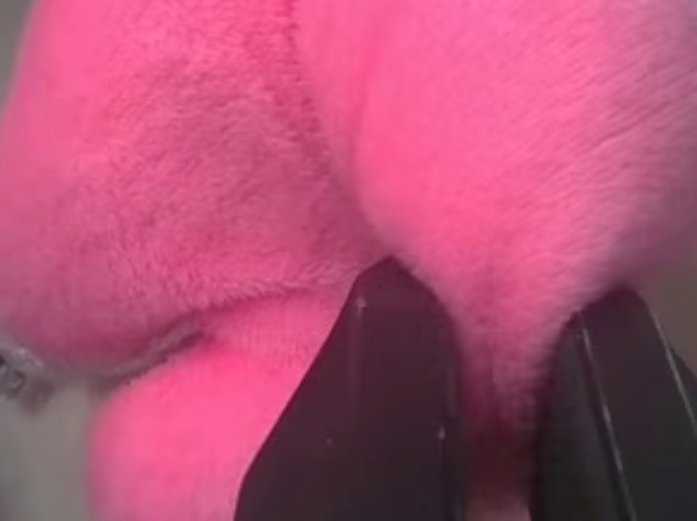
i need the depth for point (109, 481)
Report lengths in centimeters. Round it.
About 12 centimeters.
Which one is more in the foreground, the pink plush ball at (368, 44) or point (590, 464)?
Point (590, 464).
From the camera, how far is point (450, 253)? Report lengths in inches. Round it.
About 3 inches.
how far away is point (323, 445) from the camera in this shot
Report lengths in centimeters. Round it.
About 7 centimeters.
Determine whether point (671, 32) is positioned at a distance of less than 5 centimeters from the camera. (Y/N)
N.
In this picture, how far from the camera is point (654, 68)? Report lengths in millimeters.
About 73 millimeters.
